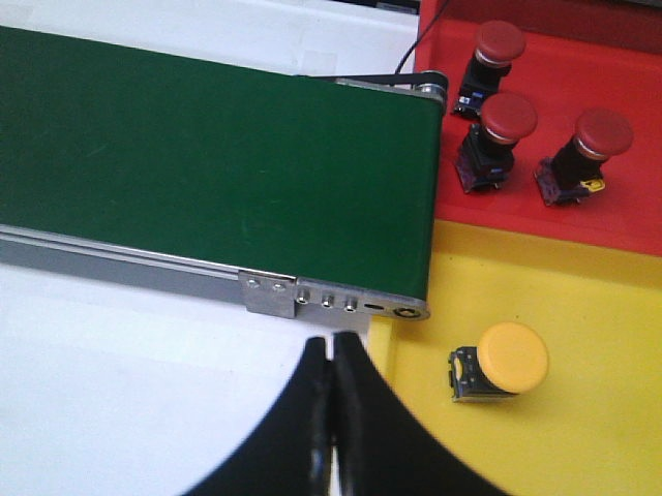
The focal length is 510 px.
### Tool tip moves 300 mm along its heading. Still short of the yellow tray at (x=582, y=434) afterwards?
No

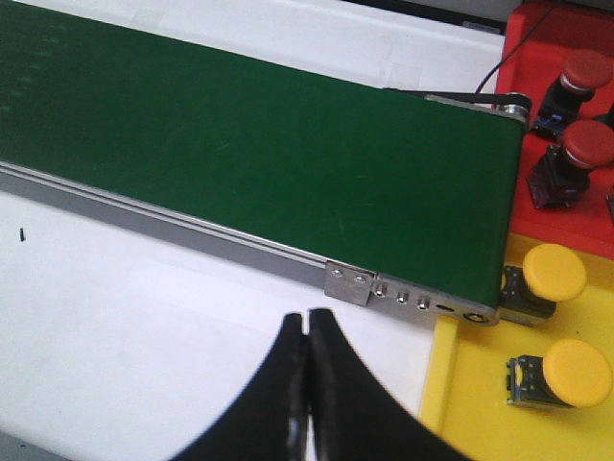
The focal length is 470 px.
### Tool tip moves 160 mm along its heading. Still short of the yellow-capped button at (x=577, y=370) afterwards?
No

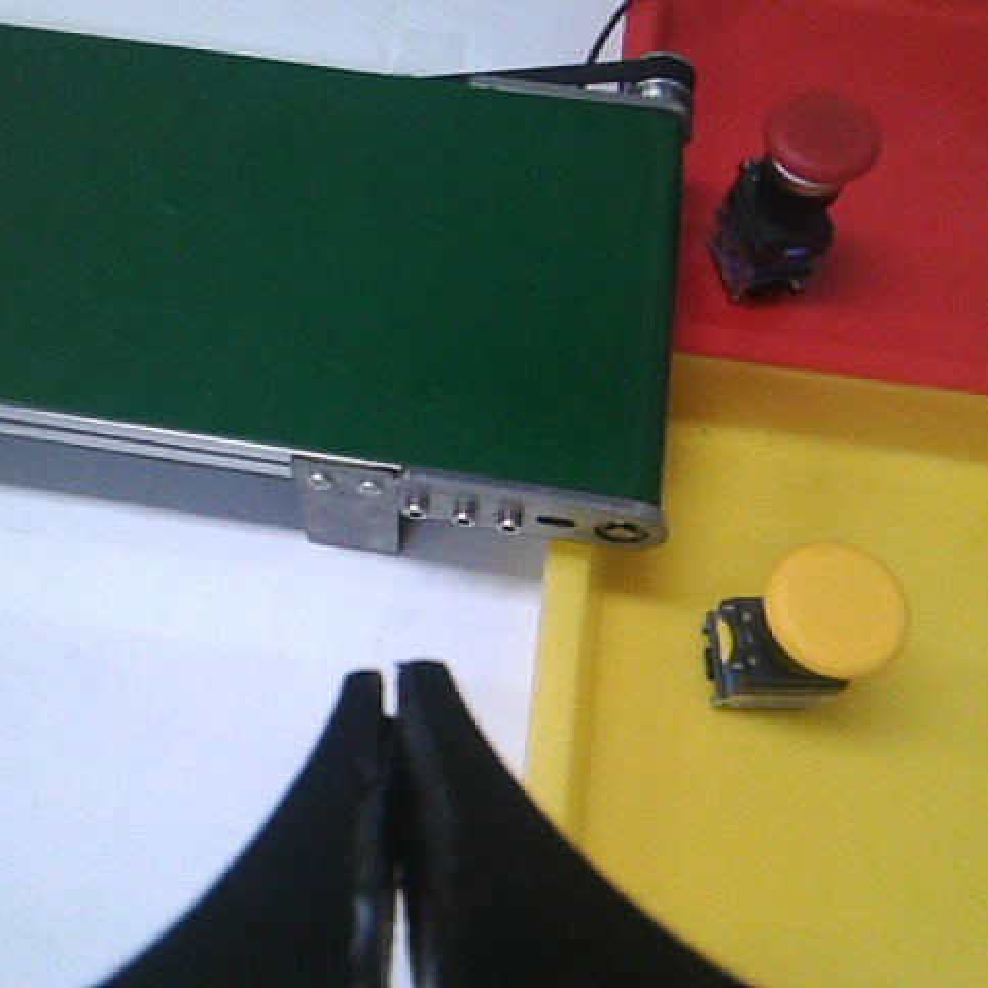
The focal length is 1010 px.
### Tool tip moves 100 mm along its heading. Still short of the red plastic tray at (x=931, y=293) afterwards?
Yes

